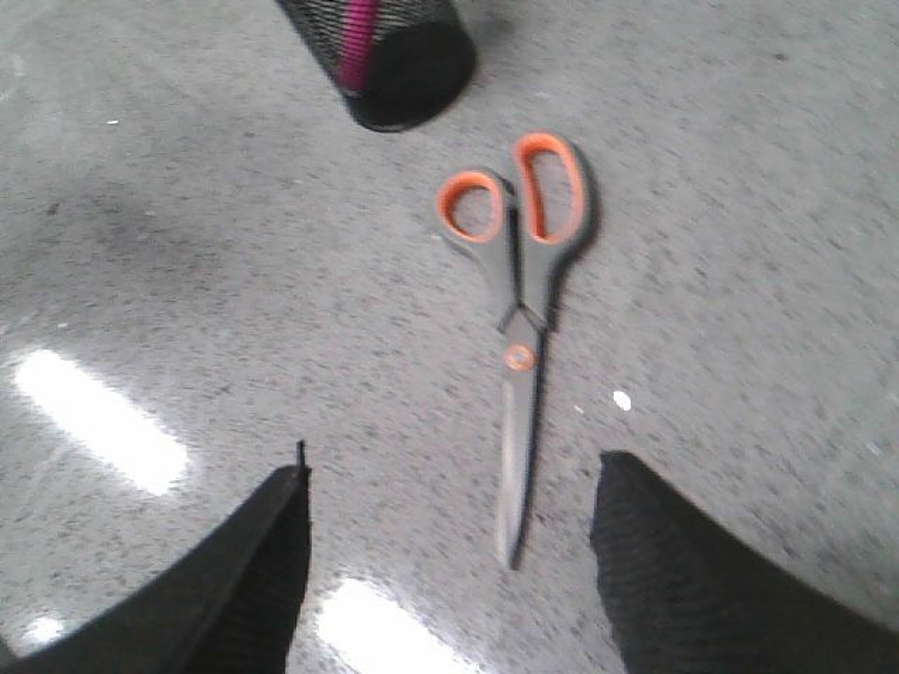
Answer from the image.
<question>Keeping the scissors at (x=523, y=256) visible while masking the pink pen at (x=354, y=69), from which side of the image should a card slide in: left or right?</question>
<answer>left</answer>
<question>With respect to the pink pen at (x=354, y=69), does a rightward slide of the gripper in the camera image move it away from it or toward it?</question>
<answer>away from it</answer>
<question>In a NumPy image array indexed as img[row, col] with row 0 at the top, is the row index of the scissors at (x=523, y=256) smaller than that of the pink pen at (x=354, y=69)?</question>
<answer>no</answer>
